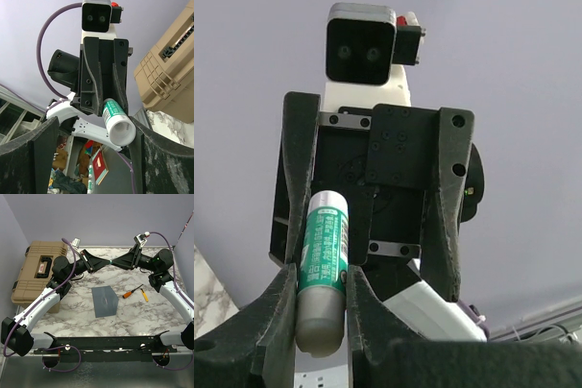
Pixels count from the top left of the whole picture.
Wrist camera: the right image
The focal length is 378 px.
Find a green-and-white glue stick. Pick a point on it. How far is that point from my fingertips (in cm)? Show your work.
Where the fingertips would meet: pixel (322, 274), depth ≈ 14.9 cm
Green-and-white glue stick: pixel (322, 265), depth ≈ 14.2 cm
Ahead = object depth - fingertip depth = 14.2 - 14.9 = -0.7 cm
Right of the fingertips ≈ 0.0 cm
Down from the fingertips ≈ -0.4 cm
Distance = √(ahead² + right² + down²) = √((-0.7)² + 0.0² + (-0.4)²) = 0.8 cm
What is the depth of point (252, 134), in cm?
72.2
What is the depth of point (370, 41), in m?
0.232
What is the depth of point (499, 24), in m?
0.627
